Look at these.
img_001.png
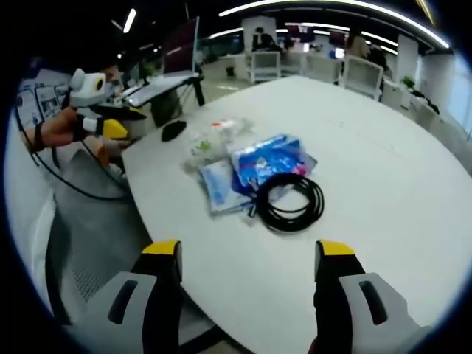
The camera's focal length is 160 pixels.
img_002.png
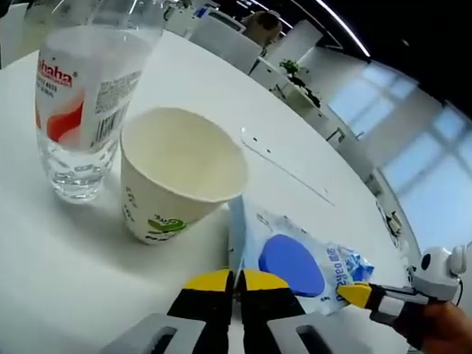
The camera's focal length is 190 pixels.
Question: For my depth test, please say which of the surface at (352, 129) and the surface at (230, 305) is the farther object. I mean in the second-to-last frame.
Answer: the surface at (352, 129)

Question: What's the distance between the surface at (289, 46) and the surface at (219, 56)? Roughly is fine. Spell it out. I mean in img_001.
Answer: two hundred twelve centimetres

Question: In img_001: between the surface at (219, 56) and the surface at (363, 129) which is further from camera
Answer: the surface at (219, 56)

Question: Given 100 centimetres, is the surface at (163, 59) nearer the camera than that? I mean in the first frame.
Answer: yes

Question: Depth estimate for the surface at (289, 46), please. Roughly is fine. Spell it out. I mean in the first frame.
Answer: two hundred fifty centimetres

